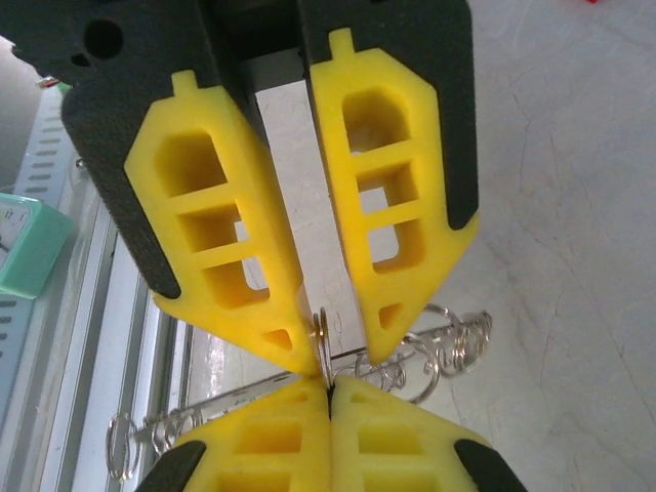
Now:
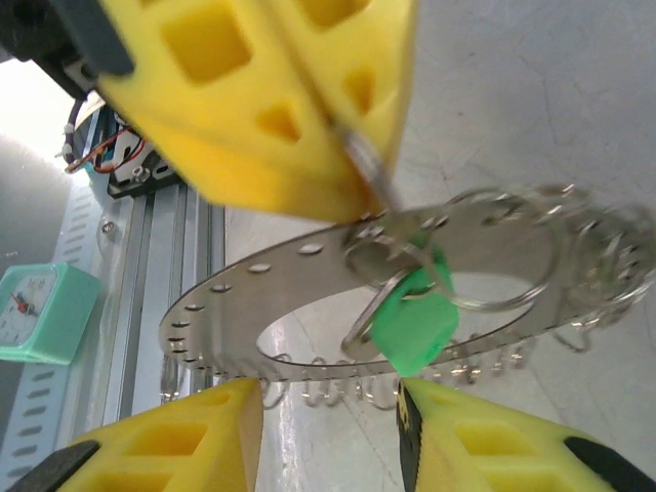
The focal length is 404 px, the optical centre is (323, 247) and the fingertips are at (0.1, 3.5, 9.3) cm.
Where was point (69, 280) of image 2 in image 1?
[42, 219]
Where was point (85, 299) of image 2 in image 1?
[56, 239]
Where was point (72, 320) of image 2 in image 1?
[41, 258]
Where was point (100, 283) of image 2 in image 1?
[71, 222]
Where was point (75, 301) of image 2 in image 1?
[46, 240]
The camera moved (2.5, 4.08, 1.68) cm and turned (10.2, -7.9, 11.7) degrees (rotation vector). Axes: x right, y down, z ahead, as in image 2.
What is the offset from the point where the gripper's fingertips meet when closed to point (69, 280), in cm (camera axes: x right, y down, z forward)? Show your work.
Same point in image 1: (42, 219)
Lens distortion: small
Corrected for the turn = (42, 219) rotated by (-10.2, 7.9, -11.7) degrees = (121, 339)
Parallax in y = 339 - 280 = 59 px
Pixels from centre = 339 - 247 = 92 px
Depth = (focal length * move down - pixels from centre * move ahead) / parallax = (404 * 4.08 - 92 * 1.68) / 59 = (1648.32 - 154.56) / 59 = 1493.76 / 59 = 25.3 cm
Right of the camera ≈ -16.1 cm
Down from the camera ≈ 2.1 cm
From the fingertips = (right, down, depth) - fingertips = (-16.1, 2.1, 25.3) - (0.1, 3.5, 9.3) = (-16.2, -1.4, 16.0) cm
Between the fingers? no
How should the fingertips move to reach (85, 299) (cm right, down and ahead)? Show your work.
Same point in image 1: (56, 239)
Lens distortion: small
Corrected for the turn = (56, 239) rotated by (-10.2, 7.9, -11.7) degrees = (135, 355)
Parallax in y = 355 - 299 = 56 px
Pixels from centre = 355 - 247 = 108 px
Depth = (focal length * move down - pixels from centre * move ahead) / parallax = (404 * 4.08 - 108 * 1.68) / 56 = (1648.32 - 181.44) / 56 = 1466.88 / 56 = 26.2 cm
Right of the camera ≈ -15.6 cm
Down from the camera ≈ 3.4 cm
From the fingertips = (right, down, depth) - fingertips = (-15.6, 3.4, 26.2) - (0.1, 3.5, 9.3) = (-15.7, -0.1, 16.9) cm
Between the fingers? no
